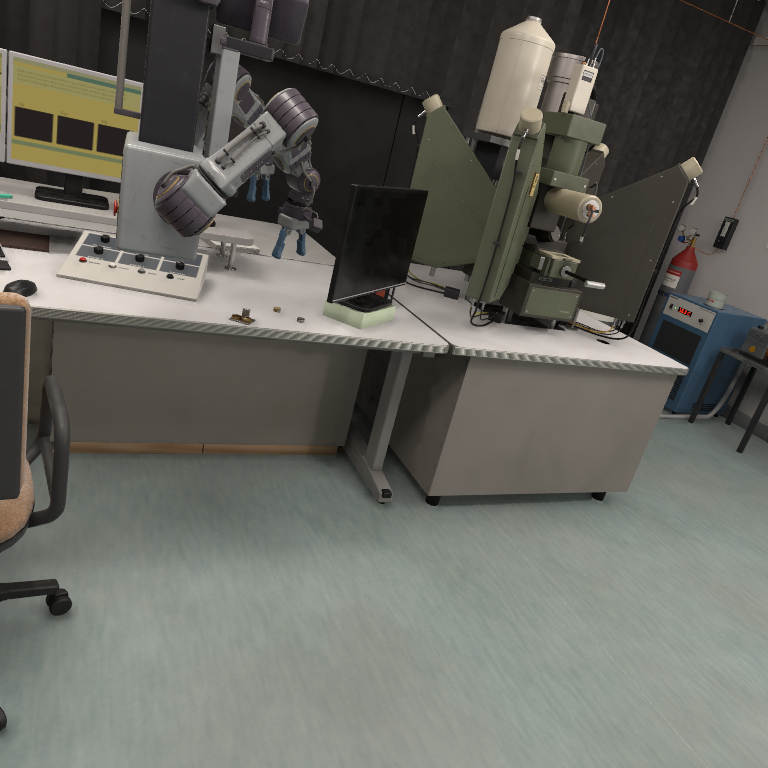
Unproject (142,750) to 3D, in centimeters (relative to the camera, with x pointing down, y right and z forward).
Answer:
(82.7, -54.5, 145.4)

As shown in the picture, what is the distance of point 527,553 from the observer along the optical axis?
100.92 inches

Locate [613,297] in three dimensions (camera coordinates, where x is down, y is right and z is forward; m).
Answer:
(-0.385, 1.022, 2.868)

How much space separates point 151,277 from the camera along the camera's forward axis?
6.890 ft

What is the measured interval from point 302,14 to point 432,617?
5.676ft

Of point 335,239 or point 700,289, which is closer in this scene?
point 335,239

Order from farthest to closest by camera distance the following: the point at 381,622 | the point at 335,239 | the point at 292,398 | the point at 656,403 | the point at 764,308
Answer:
the point at 764,308
the point at 335,239
the point at 656,403
the point at 292,398
the point at 381,622

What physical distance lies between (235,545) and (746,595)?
2081mm

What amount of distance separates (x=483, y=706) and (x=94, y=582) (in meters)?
1.172

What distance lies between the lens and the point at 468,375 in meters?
2.436

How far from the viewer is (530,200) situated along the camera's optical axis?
2.556 metres

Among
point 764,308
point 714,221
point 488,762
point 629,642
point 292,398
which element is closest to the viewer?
point 488,762

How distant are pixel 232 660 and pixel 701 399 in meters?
3.907

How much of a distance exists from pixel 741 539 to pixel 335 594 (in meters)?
2.154

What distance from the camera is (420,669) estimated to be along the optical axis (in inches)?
73.65

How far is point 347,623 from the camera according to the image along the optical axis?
1972 millimetres

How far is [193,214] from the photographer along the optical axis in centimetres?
120.0

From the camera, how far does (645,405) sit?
2.891m

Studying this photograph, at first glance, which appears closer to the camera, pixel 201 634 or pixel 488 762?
pixel 488 762

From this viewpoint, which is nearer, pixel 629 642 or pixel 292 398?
pixel 629 642

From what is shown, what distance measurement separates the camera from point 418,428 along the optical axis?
272.7 cm

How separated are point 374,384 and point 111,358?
123.7 cm

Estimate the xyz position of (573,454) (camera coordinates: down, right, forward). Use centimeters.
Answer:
(31.2, 83.8, 284.8)
